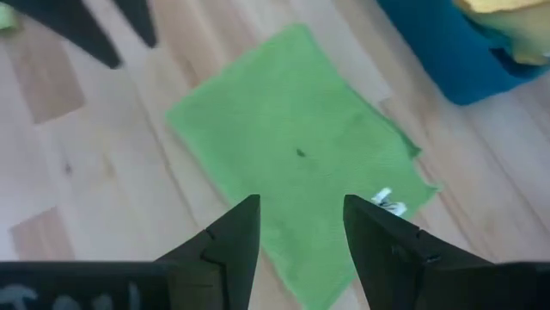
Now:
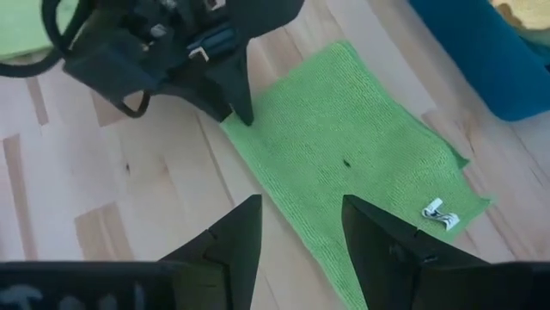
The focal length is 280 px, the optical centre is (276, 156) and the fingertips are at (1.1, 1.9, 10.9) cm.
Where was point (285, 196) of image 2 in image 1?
[238, 189]
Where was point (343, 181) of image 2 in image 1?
[297, 172]
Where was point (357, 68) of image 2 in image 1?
[312, 53]
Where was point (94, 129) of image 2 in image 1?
[27, 128]
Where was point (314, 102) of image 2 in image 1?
[269, 90]
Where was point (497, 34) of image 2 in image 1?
[446, 17]
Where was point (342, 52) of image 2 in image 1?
[297, 36]
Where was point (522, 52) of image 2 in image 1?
[470, 36]
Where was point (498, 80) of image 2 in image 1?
[450, 64]
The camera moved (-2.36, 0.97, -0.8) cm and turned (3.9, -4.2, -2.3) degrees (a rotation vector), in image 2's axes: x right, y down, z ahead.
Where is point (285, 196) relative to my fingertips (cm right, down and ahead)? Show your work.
In image 1: (238, 189)
Lens distortion: small
Without the rotation = (238, 189) rotated by (-3.9, 4.2, 2.3) degrees = (257, 207)
Parallax in x = 257 - 285 = -28 px
Pixels from centre = 257 - 276 = -19 px
Depth = (focal length * move right - pixels from centre * move ahead) / parallax = (280 * (-2.36) - (-19) * (-0.8)) / (-28) = (-660.8 - 15.2) / (-28) = -676 / (-28) = 24.1 cm
Right of the camera = (x - centre x) * depth / focal length = (285 - 276) * 24.1 / 280 = 0.8 cm
Down from the camera = (y - centre y) * depth / focal length = (196 - 156) * 24.1 / 280 = 3.4 cm
From the fingertips = (right, down, depth) - fingertips = (0.8, 3.4, 24.1) - (1.1, 1.9, 10.9) = (-0.3, 1.5, 13.2) cm
If I closed now, would that point be between the fingertips? no
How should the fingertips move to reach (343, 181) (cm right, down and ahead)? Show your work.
In image 1: (297, 172)
Lens distortion: small
Without the rotation = (297, 172) rotated by (-3.9, 4.2, 2.3) degrees = (317, 193)
Parallax in x = 317 - 343 = -26 px
Pixels from centre = 317 - 276 = 41 px
Depth = (focal length * move right - pixels from centre * move ahead) / parallax = (280 * (-2.36) - 41 * (-0.8)) / (-26) = (-660.8 - (-32.8)) / (-26) = -628 / (-26) = 24.2 cm
Right of the camera = (x - centre x) * depth / focal length = (343 - 276) * 24.2 / 280 = 5.8 cm
Down from the camera = (y - centre y) * depth / focal length = (181 - 156) * 24.2 / 280 = 2.2 cm
From the fingertips = (right, down, depth) - fingertips = (5.8, 2.2, 24.2) - (1.1, 1.9, 10.9) = (4.7, 0.3, 13.3) cm
If I closed now, would that point be between the fingertips? no
